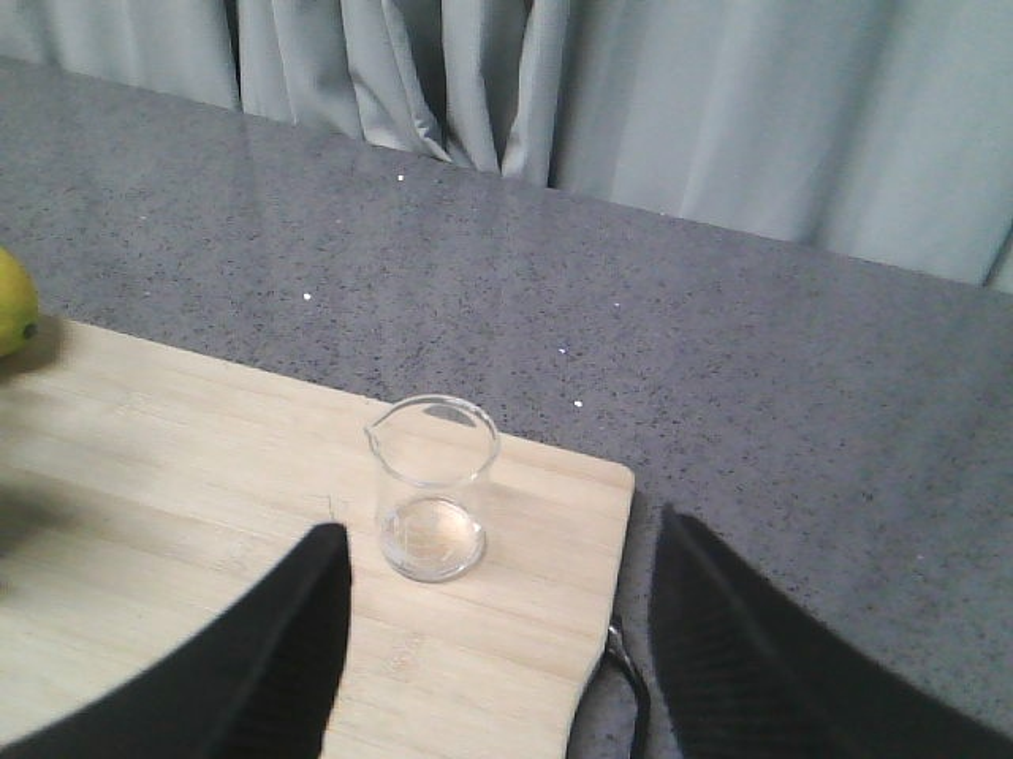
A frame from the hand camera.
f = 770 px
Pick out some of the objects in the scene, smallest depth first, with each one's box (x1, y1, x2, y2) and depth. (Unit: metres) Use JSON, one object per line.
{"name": "clear glass beaker", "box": [366, 395, 500, 582], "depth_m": 0.330}
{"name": "light wooden board", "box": [0, 319, 633, 759], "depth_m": 0.334}
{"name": "yellow-green fruit", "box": [0, 247, 38, 356], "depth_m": 0.364}
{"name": "grey curtain", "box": [0, 0, 1013, 293], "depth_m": 0.568}

